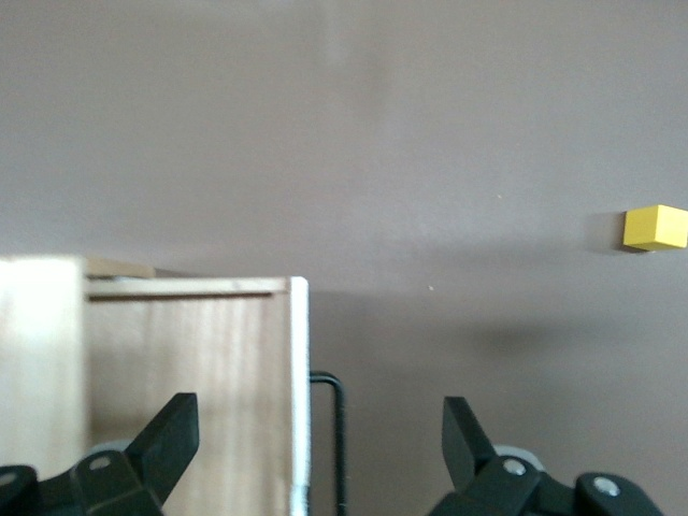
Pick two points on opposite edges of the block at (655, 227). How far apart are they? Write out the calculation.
True span ~ 5.9 cm
Opposite edges: (655, 205), (655, 249)
Span in the image = 249 - 205 = 44 px
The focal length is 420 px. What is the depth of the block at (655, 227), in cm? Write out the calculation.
Distance = focal length * true span / span in the image = 420 * 5.9 / 44 = 56.3 cm
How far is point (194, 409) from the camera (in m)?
0.156
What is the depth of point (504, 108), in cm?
53.9
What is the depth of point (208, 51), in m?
0.460
